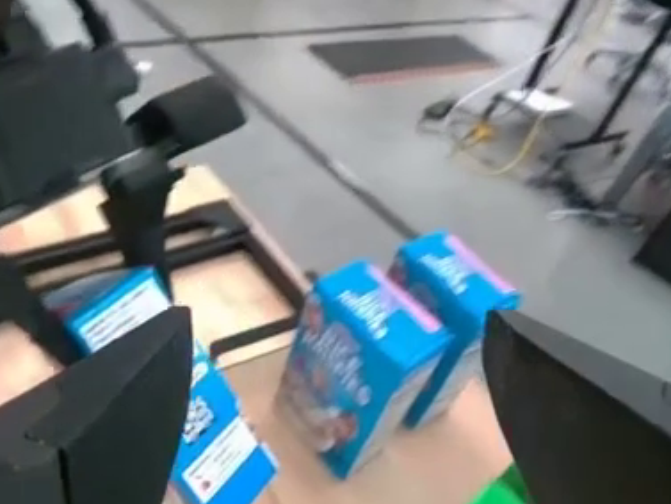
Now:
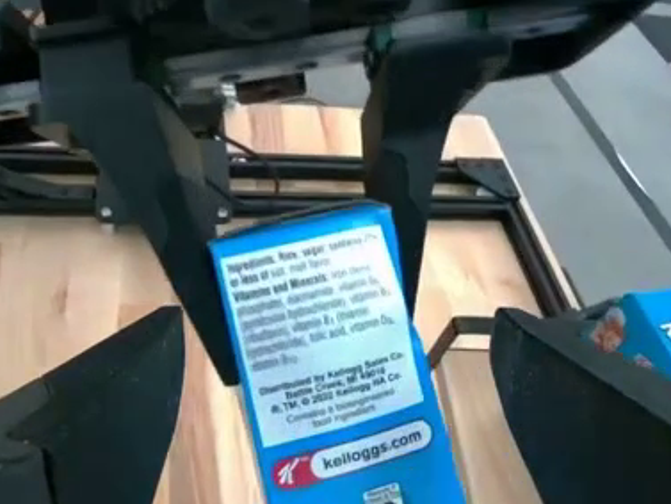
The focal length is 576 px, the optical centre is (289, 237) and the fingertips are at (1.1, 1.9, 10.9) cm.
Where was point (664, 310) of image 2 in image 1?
[339, 285]
